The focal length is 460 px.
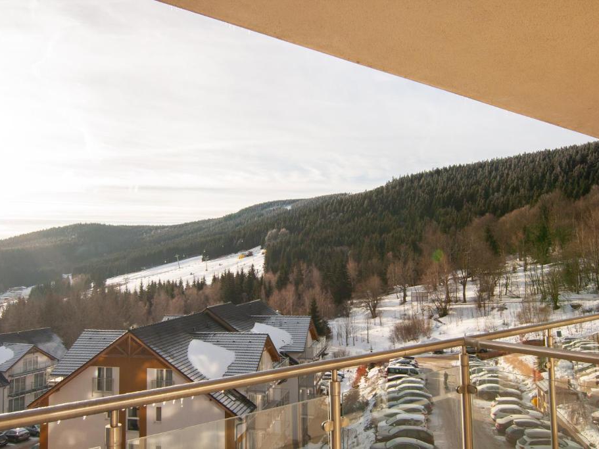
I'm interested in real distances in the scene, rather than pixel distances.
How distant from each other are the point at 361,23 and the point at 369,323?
22.3 m

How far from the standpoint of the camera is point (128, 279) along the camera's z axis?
1103 inches

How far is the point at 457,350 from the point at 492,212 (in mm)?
22971

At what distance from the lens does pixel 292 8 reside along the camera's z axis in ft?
3.83

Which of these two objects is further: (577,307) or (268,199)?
(268,199)

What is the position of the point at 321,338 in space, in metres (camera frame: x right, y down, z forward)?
(1.03, 5.23, 20.99)

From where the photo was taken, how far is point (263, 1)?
112 centimetres

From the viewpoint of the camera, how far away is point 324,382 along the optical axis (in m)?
1.17

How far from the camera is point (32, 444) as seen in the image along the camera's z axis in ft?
44.6

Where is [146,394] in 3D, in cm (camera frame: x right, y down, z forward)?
(-30, 33, 89)

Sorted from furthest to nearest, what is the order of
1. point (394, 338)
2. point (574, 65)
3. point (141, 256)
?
point (141, 256), point (394, 338), point (574, 65)

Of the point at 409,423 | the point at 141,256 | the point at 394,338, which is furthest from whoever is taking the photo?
the point at 141,256

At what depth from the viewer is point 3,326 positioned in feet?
79.8

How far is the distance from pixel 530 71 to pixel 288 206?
100 feet

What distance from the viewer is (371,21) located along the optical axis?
126cm

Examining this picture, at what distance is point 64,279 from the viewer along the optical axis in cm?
2724

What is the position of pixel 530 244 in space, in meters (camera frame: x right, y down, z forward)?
(10.17, 0.87, 20.15)

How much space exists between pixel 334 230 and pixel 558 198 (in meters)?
11.3

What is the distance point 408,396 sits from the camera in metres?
1.25

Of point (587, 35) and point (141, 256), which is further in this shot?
point (141, 256)

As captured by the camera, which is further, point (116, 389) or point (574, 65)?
point (116, 389)

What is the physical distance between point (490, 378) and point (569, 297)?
20.1 meters

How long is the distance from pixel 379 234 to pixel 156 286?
1322 cm
